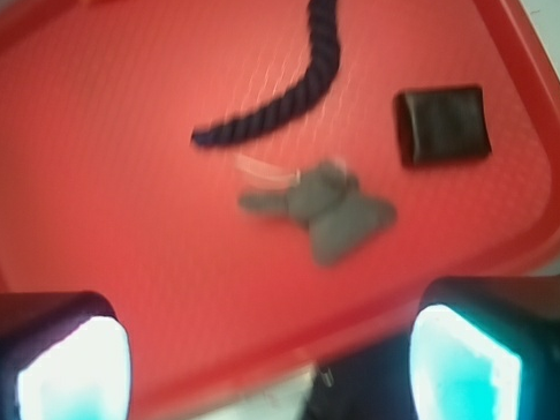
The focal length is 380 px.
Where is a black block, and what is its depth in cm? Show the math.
Position in the image: (443, 126)
Edge pixels: (397, 131), (484, 118)
Size in pixels = √((484 − 397)² + (131 − 118)²) = 88 px
Real size ≈ 5.0 cm
Distance = focal length × real size / size in pixels = 380 × 5.0 / 88 = 21.6 cm
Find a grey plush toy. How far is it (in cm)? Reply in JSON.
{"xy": [324, 207], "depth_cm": 21.7}
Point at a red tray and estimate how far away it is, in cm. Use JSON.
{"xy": [42, 185], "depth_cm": 27.2}
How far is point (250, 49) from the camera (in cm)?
24.6
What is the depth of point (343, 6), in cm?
23.6
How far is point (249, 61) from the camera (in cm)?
24.6
